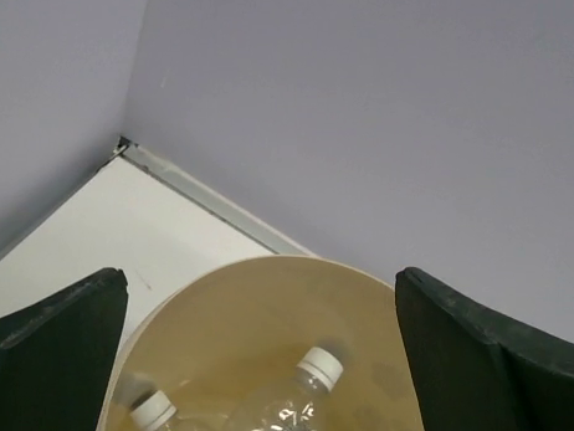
How far away from the viewer does the spot at (477,227) sit?
Answer:
around 54.4 centimeters
At what distance from the camera does the spot at (493,337) appear?
Answer:
around 9.0 centimeters
Is the spot at (573,234) nearer to the point the photo was taken from than the spot at (396,344)? (Y/N)
Answer:
N
How far into the scene is the spot at (246,97), counting from the camera?
Answer:
around 55.1 centimeters
